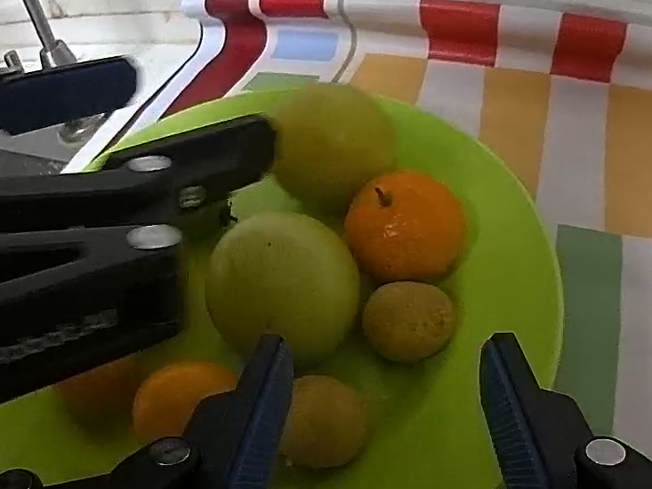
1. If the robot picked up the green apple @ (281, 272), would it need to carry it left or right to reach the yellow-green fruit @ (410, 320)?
right
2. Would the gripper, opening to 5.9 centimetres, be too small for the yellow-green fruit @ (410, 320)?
nope
